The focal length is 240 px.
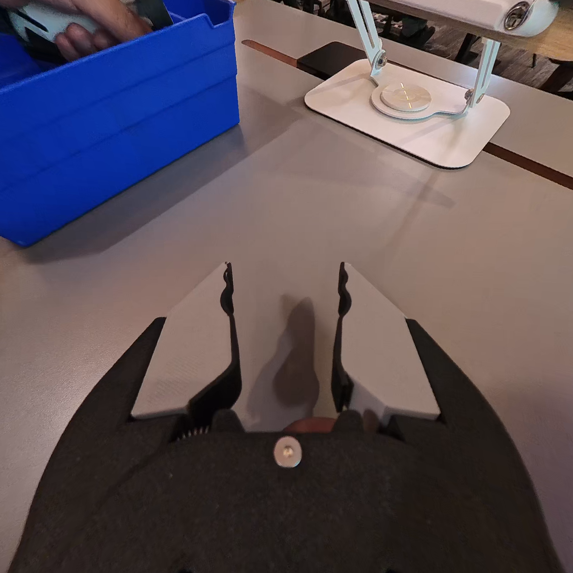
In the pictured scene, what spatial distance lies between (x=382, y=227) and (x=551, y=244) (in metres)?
0.147

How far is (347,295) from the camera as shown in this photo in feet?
0.340

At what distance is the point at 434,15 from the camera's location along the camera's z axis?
17.0 centimetres

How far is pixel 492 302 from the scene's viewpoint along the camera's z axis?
0.190 meters

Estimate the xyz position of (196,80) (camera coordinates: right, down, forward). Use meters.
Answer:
(-0.086, -0.198, 0.231)

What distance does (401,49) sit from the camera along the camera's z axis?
392 millimetres

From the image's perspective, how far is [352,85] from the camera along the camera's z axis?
33.7cm

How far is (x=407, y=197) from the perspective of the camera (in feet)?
0.801

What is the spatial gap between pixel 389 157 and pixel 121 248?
29.5 centimetres

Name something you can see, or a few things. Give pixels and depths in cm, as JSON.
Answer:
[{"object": "blue plastic bin", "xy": [124, 124], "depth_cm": 21.1}, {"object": "bare grey table", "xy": [309, 210], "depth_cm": 23.8}, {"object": "white stand", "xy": [406, 115], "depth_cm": 29.4}]

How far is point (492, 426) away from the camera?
5.8 cm

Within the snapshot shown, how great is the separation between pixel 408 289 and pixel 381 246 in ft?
0.147

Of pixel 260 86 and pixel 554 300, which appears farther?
pixel 260 86

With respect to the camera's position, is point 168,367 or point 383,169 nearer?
point 168,367

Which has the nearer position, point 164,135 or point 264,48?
point 164,135

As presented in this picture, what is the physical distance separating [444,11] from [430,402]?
24.7 centimetres

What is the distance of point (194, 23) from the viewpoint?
0.656 feet

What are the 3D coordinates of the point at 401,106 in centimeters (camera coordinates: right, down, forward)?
(14.1, -22.2, 29.6)
